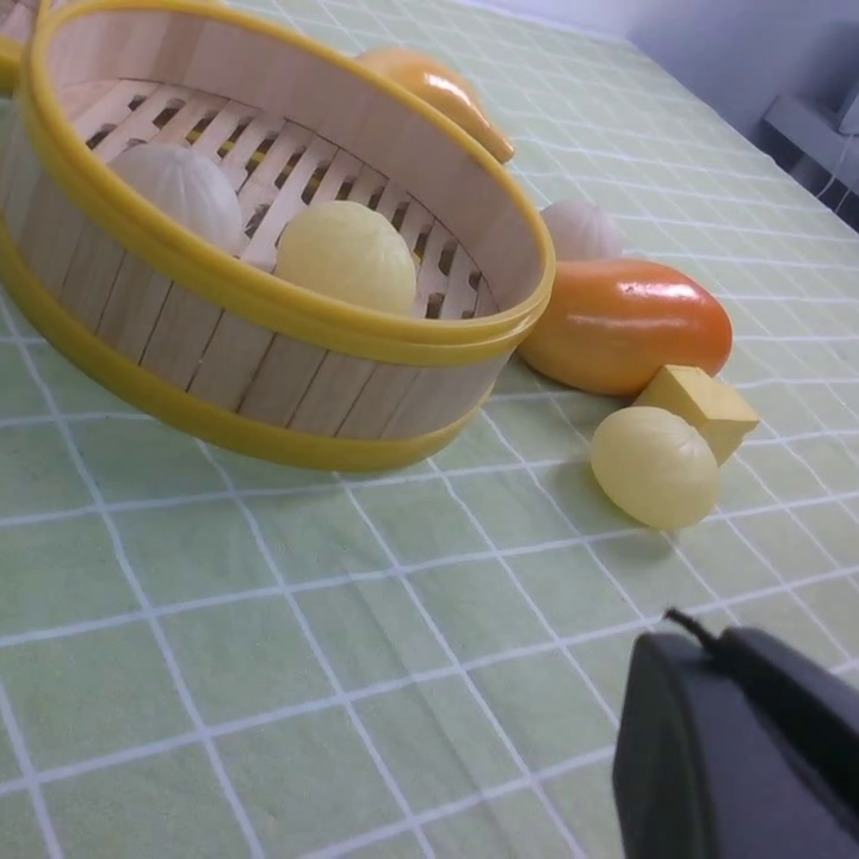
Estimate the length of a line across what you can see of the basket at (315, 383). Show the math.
Physical span: about 19.3 cm
Edge pixels: (9, 116), (503, 363)
Span in pixels = sqrt((503 - 9)^2 + (363 - 116)^2) = 552 px
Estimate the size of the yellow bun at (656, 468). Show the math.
Physical span: about 5.3 cm
Edge pixels: (606, 418), (704, 516)
Span in pixels = sqrt((704 - 606)^2 + (516 - 418)^2) = 139 px
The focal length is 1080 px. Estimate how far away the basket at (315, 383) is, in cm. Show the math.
Depth = focal length * physical span / span in pixels = 1080 * 19.3 / 552 = 37.8 cm
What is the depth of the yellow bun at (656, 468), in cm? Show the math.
Depth = focal length * physical span / span in pixels = 1080 * 5.3 / 139 = 41.2 cm
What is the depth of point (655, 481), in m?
0.42
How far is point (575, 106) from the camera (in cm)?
79.5
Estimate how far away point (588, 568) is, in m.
0.40
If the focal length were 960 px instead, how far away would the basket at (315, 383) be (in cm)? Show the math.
Depth = focal length * physical span / span in pixels = 960 * 19.3 / 552 = 33.6 cm
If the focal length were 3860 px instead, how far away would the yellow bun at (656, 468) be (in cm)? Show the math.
Depth = focal length * physical span / span in pixels = 3860 * 5.3 / 139 = 147.2 cm
